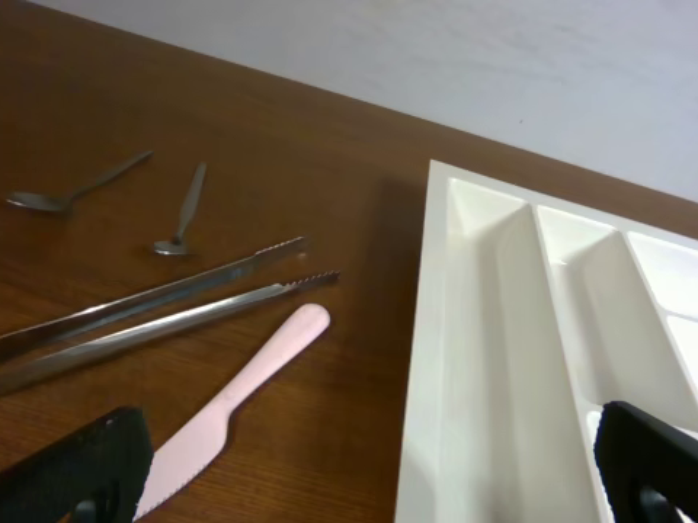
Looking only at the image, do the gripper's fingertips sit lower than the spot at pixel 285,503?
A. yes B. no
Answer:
B
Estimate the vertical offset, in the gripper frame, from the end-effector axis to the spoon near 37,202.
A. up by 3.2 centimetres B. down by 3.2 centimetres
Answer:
B
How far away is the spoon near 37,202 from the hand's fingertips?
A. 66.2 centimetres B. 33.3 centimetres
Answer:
B
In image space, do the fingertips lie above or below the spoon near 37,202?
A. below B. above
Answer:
A
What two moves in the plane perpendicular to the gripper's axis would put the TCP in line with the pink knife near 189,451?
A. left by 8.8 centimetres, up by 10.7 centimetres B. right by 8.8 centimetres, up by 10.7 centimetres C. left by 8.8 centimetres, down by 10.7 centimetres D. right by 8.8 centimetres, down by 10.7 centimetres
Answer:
C
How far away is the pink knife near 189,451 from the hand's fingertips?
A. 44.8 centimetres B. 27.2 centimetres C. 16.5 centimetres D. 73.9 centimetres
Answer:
C
